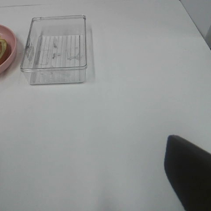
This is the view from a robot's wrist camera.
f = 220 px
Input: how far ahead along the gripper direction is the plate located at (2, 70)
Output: ~36.1 cm
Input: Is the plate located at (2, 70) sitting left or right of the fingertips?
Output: left
